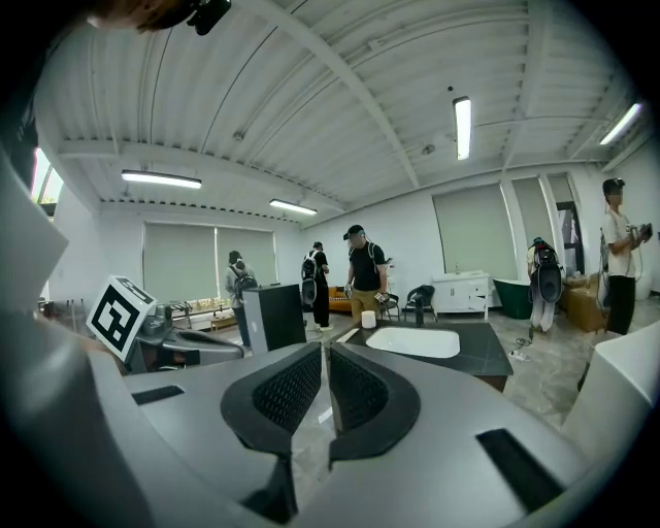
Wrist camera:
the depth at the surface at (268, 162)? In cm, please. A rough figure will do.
roughly 211 centimeters
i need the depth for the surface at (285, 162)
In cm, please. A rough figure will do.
roughly 217 centimeters
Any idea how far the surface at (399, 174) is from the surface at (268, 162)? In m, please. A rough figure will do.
roughly 2.44 meters
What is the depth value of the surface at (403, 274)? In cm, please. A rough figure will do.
roughly 330 centimeters
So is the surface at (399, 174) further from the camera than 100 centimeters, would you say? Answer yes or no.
yes
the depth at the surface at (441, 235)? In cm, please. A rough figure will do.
roughly 285 centimeters
